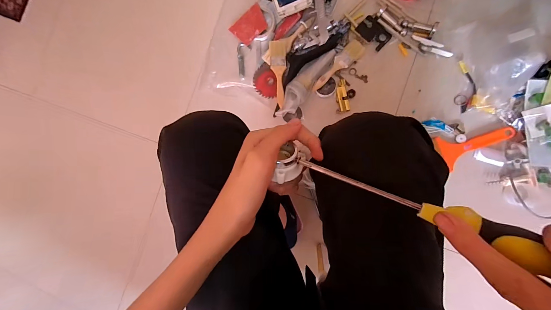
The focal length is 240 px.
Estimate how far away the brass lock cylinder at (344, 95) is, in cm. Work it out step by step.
Endpoints: (339, 79), (345, 112)
Physical span ≈ 9.6 cm
Span in the image = √((345 − 339)² + (112 − 79)²) = 34 px
Distance = focal length × physical span / span in the image = 240 × 9.6 / 34 = 67.8 cm
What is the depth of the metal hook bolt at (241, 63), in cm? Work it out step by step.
Endpoints: (240, 43), (241, 79)
Physical span ≈ 11.3 cm
Span in the image = √((241 − 240)² + (79 − 43)²) = 36 px
Distance = focal length × physical span / span in the image = 240 × 11.3 / 36 = 75.3 cm
